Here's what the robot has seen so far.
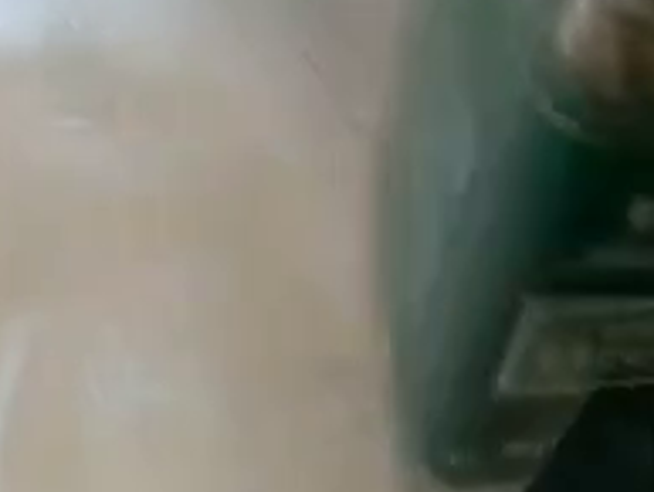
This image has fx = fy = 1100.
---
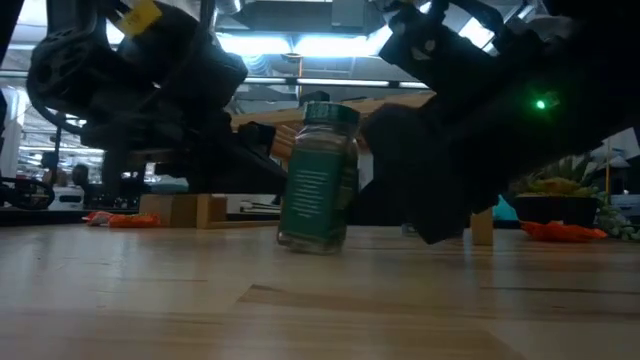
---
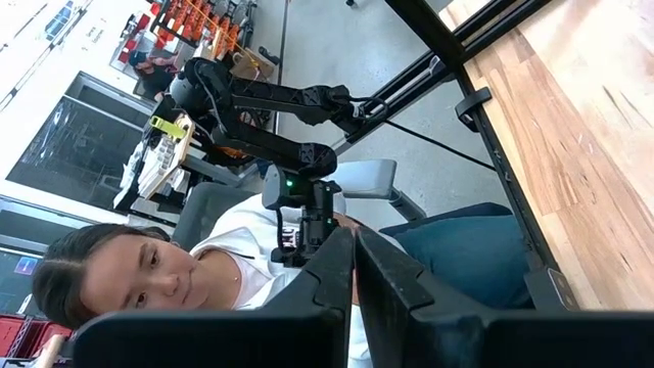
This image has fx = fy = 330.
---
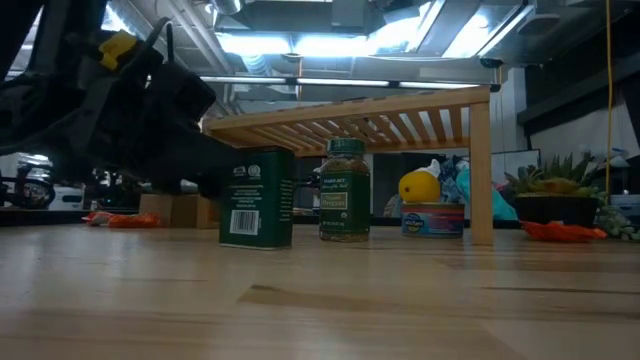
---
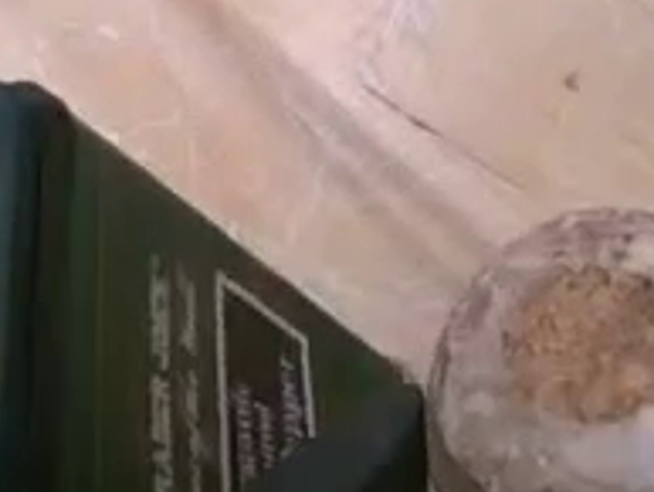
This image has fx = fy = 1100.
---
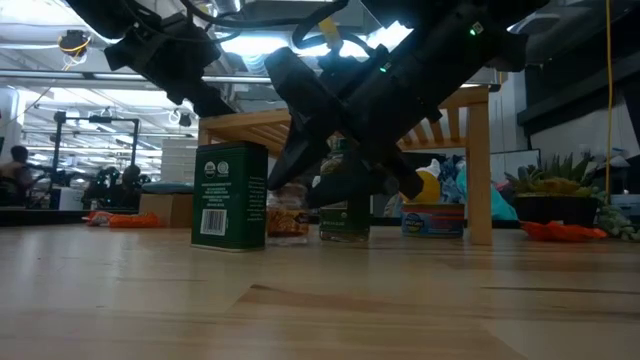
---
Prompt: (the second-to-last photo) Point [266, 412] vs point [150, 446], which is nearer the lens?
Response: Point [150, 446]

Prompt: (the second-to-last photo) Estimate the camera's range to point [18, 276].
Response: Approximately 10.4 cm

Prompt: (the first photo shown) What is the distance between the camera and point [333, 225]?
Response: Approximately 15.9 cm

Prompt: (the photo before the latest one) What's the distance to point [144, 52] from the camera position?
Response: Approximately 24.5 cm

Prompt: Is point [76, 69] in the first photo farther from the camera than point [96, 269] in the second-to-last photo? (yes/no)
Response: Yes

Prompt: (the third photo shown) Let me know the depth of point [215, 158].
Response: Approximately 330.2 cm

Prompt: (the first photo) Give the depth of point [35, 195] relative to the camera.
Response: Approximately 15.9 cm

